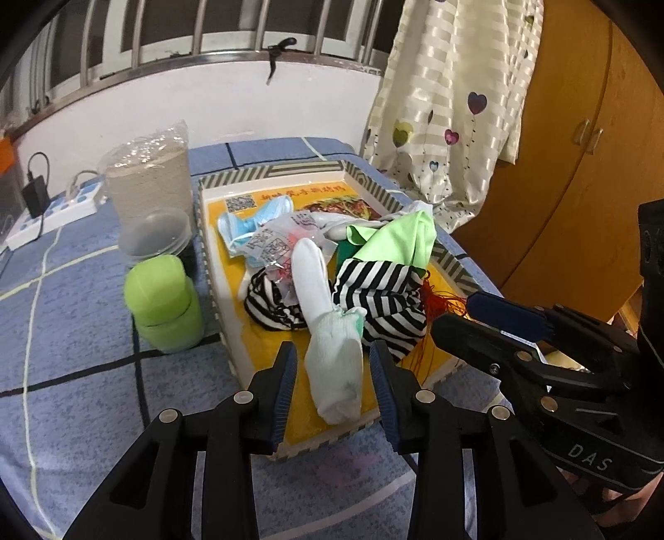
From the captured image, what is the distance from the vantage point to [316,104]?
528mm

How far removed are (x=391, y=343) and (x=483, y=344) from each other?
0.330 feet

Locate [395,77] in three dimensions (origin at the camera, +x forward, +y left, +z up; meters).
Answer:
(0.496, -0.168, 0.533)

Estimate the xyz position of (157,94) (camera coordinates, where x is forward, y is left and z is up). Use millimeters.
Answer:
(337, 372, 400)

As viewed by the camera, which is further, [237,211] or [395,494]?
[237,211]

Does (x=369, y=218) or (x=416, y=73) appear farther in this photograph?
(x=416, y=73)

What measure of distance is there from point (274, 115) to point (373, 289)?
543 mm

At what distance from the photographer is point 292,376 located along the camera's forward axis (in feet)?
0.34

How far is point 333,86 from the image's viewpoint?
1.649 ft

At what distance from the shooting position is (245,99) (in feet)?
1.47

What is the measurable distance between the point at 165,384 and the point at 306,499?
5.02 inches

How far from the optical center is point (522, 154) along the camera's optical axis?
610 mm

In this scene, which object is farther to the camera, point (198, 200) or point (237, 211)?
point (237, 211)

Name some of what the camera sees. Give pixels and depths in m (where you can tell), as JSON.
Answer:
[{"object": "white sock", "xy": [327, 327], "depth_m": 0.149}, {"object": "green lidded jar", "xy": [164, 300], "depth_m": 0.135}, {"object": "power strip", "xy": [49, 214]}, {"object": "blue face mask", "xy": [253, 222], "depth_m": 0.207}, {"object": "wooden cabinet", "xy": [581, 165]}, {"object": "light green cloth", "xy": [398, 245], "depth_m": 0.209}]

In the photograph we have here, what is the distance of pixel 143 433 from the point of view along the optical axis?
0.05 meters

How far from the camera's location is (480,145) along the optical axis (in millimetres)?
517

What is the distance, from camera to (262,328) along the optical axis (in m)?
0.20

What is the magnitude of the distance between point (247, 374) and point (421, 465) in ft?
0.47
